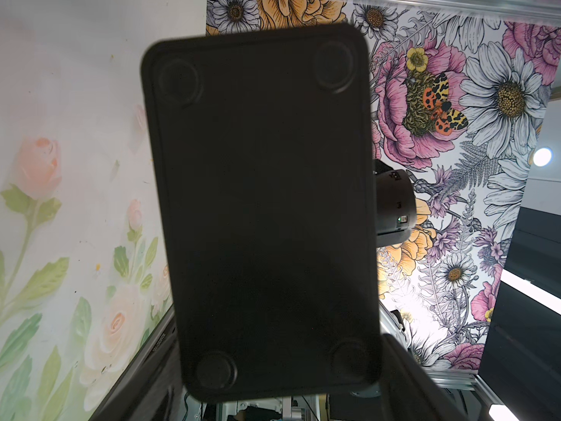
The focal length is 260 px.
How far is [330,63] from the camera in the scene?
2.82 inches

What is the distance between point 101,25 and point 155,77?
29.3 cm

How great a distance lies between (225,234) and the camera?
3.17 inches

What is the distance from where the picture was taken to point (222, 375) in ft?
0.291

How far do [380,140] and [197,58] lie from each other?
2.437ft

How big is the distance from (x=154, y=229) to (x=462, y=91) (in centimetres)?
84.3

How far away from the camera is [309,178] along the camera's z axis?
7.8 cm

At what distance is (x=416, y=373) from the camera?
79mm

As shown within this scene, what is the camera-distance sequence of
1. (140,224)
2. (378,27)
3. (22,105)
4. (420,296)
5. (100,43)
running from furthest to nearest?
(420,296)
(378,27)
(140,224)
(100,43)
(22,105)

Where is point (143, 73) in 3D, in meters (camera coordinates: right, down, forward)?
(-0.038, -0.036, 0.071)

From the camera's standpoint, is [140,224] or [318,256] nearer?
[318,256]

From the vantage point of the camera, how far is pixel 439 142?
73.0cm

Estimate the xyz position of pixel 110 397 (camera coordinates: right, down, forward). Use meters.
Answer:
(-0.223, 0.230, 0.348)

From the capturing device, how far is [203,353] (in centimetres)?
8.8

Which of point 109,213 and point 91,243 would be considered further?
point 109,213

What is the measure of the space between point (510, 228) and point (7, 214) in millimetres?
1078

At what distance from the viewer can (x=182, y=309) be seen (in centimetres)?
8.5

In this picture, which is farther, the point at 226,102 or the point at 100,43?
the point at 100,43

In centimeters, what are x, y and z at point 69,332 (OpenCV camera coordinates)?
(-21.6, 11.7, 27.0)

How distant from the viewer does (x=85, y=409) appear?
0.308m

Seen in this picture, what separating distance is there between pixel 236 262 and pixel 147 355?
18.23 inches

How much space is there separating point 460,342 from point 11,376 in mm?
1060

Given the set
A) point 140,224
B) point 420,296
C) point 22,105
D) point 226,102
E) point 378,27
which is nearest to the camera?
point 226,102
